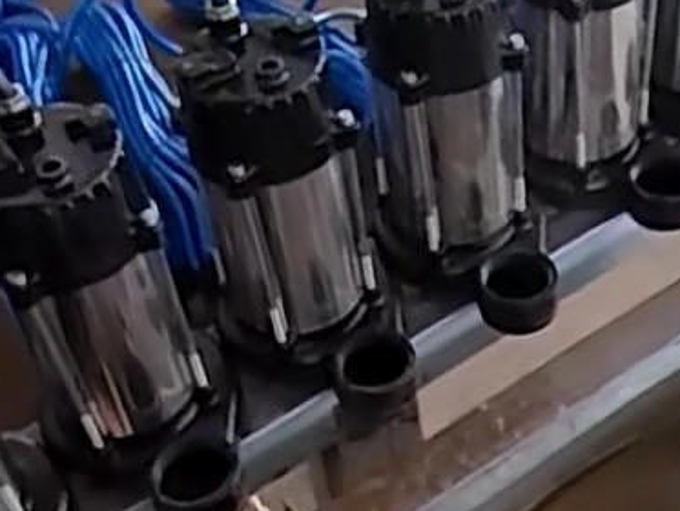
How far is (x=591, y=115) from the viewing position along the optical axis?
0.892m

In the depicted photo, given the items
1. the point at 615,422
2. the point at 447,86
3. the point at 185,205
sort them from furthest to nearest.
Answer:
the point at 185,205, the point at 615,422, the point at 447,86

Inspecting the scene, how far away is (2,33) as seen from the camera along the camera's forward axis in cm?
112.8

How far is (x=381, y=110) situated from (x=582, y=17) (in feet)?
0.495

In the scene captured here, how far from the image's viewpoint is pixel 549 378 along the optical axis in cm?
78.8

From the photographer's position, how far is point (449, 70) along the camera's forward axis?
0.728 metres

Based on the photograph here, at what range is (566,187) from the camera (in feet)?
2.932

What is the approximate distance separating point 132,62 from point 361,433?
388 millimetres

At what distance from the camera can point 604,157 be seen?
0.903m

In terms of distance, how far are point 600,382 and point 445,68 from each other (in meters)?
0.242

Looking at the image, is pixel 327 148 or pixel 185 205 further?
pixel 185 205

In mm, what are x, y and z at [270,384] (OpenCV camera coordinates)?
(-47, 88, 820)

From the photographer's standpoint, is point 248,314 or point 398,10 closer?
point 398,10

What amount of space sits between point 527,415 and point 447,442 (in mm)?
56

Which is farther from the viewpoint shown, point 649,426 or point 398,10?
point 649,426

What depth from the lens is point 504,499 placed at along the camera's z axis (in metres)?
0.783

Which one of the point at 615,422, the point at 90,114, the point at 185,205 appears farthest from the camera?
the point at 185,205

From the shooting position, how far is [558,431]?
78.0 cm

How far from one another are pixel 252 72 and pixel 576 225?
31.5 centimetres

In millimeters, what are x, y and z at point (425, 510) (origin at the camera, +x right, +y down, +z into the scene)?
(54, 159, 744)

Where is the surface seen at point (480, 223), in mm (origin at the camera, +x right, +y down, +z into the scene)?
(101, -23, 844)

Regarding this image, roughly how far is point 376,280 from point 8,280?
0.270m

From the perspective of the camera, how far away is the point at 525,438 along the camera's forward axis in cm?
76.7
